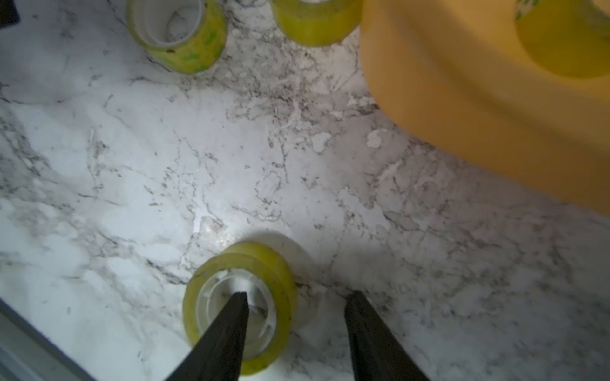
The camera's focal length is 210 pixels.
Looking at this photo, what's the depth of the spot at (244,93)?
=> about 0.109 m
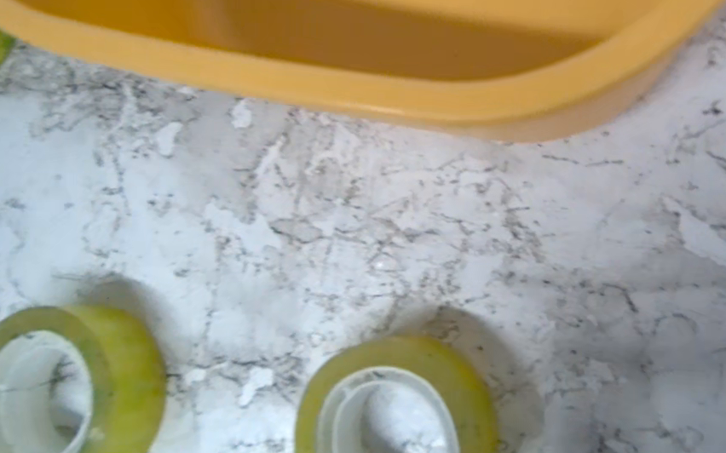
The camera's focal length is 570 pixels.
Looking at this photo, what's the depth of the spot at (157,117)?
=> about 0.196 m
